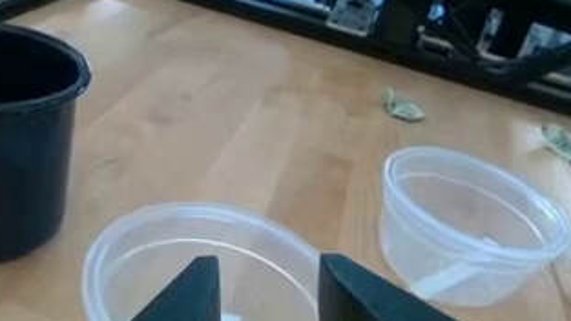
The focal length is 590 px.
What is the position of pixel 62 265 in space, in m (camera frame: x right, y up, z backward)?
(-0.113, -0.053, -0.287)

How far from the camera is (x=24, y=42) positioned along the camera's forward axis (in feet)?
1.00

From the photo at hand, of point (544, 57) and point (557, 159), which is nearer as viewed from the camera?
point (557, 159)

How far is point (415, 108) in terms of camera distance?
0.61m

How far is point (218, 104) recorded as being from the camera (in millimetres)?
505

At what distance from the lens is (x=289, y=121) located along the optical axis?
51.2cm

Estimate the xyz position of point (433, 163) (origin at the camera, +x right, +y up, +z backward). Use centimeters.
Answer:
(9.3, -0.2, -39.5)

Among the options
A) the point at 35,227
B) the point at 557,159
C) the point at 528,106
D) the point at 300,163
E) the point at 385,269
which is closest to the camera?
the point at 35,227

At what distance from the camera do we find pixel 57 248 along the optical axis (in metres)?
0.30

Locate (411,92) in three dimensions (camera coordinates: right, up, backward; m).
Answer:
(0.132, 0.073, -0.659)

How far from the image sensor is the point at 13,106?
0.24m

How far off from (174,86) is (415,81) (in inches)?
11.95

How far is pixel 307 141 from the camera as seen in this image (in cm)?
48.8

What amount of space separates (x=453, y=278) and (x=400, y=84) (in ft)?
1.21

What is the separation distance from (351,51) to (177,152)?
1.226ft

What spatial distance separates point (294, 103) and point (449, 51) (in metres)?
0.30

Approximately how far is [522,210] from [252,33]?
1.327 ft

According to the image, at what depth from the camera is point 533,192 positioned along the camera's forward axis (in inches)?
15.05

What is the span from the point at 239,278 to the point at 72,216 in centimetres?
11.0

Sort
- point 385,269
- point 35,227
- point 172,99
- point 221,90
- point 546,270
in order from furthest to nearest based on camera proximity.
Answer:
point 221,90
point 172,99
point 546,270
point 385,269
point 35,227

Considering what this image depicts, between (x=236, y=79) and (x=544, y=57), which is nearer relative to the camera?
(x=236, y=79)

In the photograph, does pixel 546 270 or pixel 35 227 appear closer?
pixel 35 227

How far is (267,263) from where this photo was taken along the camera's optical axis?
0.27 metres
